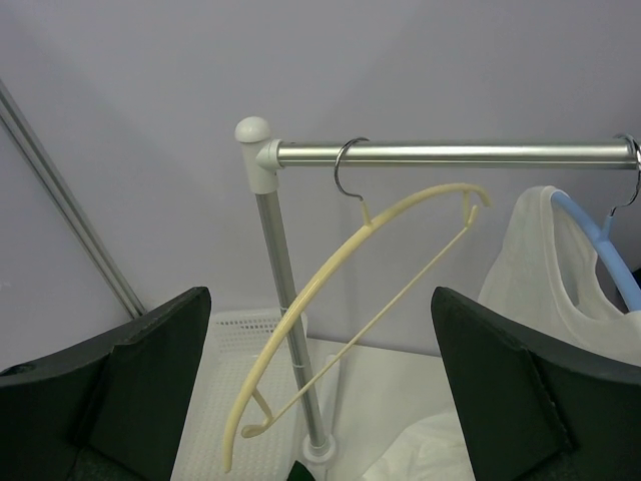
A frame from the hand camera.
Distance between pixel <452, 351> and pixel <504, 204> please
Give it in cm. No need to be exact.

47 centimeters

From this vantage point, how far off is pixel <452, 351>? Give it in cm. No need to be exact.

13 centimeters

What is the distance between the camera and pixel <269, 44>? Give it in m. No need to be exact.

0.51 meters

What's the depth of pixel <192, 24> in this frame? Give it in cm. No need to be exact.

53 centimeters

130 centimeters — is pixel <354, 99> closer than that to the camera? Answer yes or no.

yes

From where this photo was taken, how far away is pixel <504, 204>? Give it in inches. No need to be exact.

21 inches

